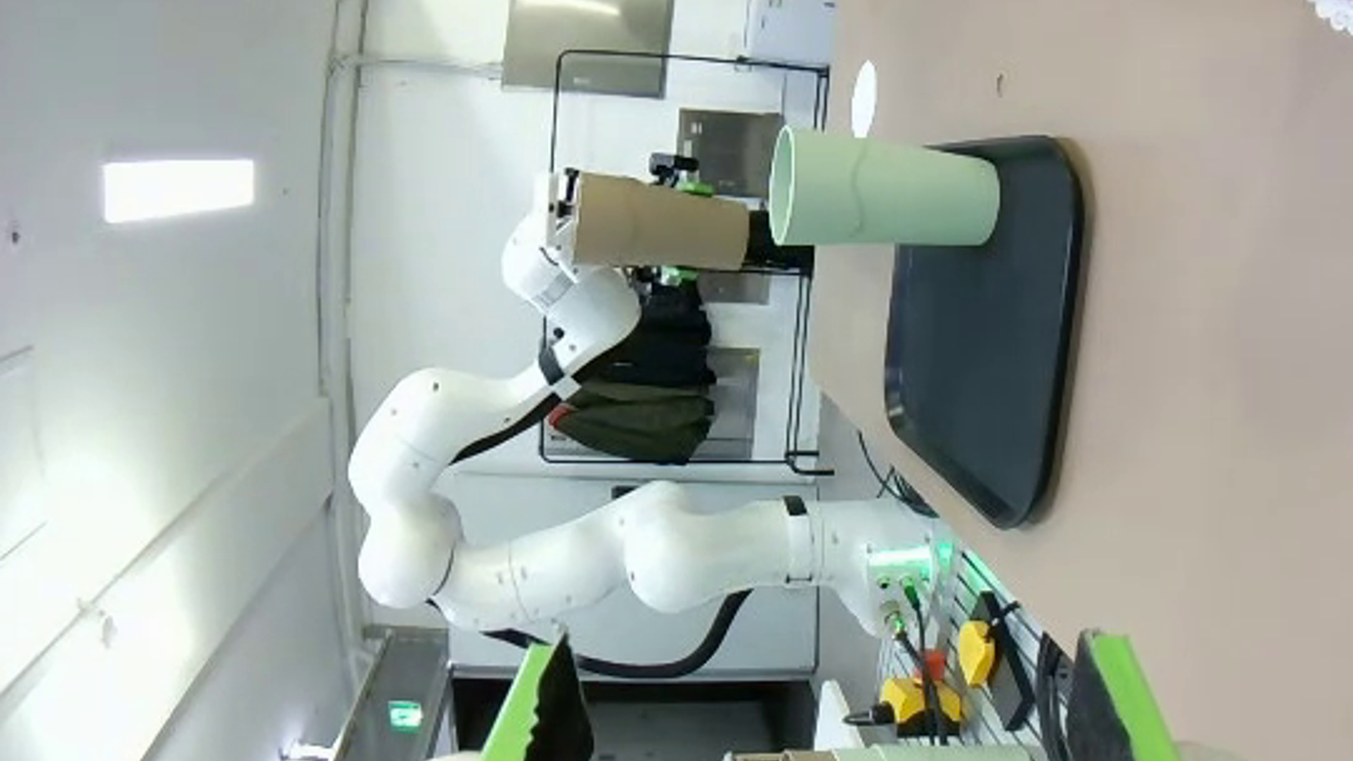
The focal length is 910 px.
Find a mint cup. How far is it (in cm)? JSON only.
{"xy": [840, 188], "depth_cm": 60.5}
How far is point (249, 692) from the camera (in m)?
2.78
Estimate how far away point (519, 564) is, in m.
1.03
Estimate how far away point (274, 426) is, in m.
3.07
